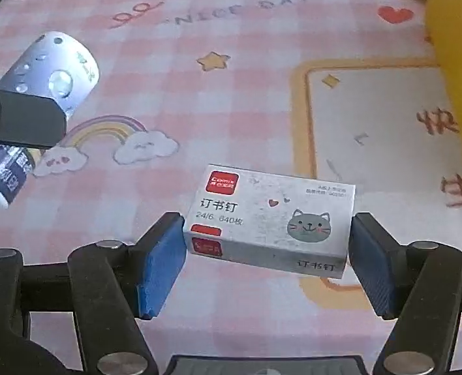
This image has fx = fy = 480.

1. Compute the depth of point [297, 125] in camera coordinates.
328 mm.
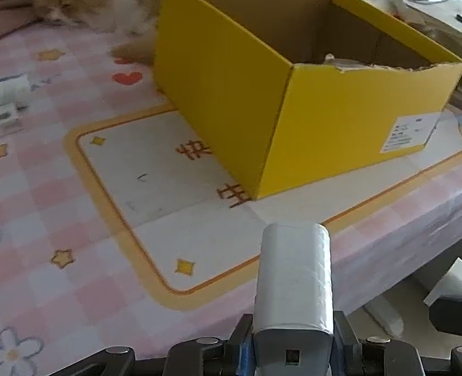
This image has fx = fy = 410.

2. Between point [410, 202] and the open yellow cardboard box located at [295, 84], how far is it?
179 mm.
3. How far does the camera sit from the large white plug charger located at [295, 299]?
121 mm.
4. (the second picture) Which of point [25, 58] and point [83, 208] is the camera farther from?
Point [25, 58].
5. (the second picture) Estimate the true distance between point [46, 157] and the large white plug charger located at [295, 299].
282 mm.
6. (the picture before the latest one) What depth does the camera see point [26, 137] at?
132 mm.
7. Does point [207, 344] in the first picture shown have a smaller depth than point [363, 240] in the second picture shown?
Yes.
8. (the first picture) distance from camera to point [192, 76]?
376 mm.
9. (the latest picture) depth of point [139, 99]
416 mm.
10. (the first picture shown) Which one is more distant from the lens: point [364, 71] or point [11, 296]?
Point [364, 71].
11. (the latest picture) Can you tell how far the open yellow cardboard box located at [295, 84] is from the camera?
260 mm.
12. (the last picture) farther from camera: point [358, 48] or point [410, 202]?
Point [358, 48].
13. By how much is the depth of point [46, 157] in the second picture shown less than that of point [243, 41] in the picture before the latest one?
73 mm.
